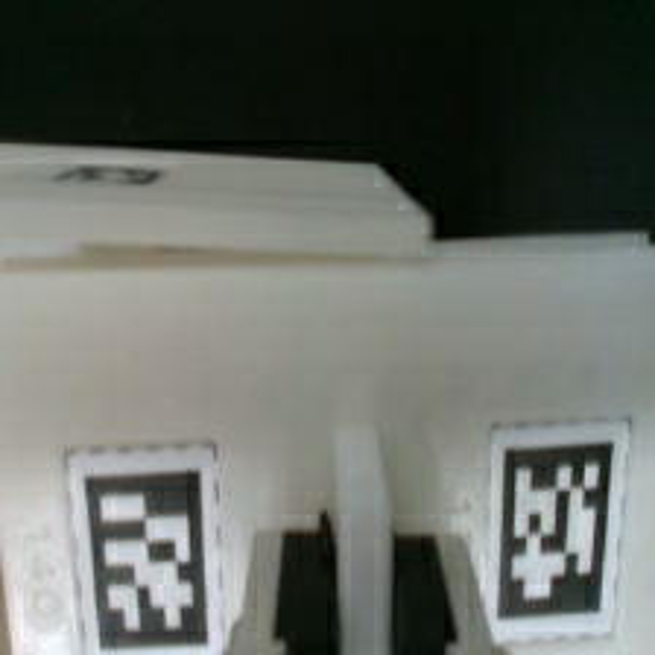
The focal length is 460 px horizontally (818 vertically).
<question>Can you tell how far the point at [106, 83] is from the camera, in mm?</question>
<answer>125 millimetres</answer>
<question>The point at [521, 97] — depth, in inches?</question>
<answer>5.2 inches</answer>
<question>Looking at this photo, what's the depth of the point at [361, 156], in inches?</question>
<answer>5.2 inches</answer>
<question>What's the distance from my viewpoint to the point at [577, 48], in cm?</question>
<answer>13.0 centimetres</answer>
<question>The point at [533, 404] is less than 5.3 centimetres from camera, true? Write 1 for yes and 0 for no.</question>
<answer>0</answer>
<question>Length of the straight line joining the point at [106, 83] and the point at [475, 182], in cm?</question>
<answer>10.3 centimetres</answer>
